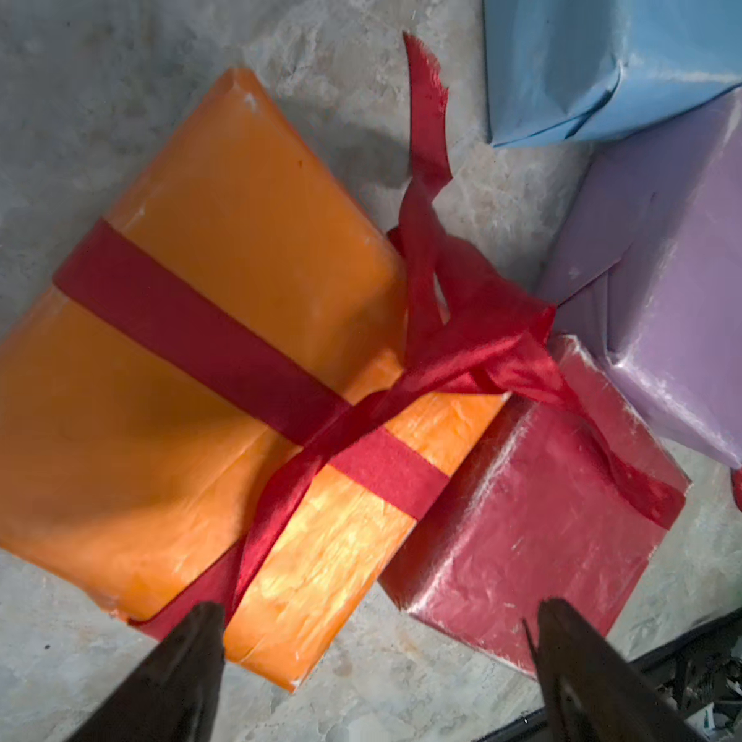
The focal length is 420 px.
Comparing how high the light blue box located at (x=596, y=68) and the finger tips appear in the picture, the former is higher.
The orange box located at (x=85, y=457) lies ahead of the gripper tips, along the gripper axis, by 1.1 inches.
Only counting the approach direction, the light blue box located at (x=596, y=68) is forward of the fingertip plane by 5.6 inches.
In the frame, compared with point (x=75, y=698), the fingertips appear higher.
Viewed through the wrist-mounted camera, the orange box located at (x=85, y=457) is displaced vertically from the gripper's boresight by 0.8 inches up.
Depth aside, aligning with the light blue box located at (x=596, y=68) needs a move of 3.5 inches right and 4.6 inches up.
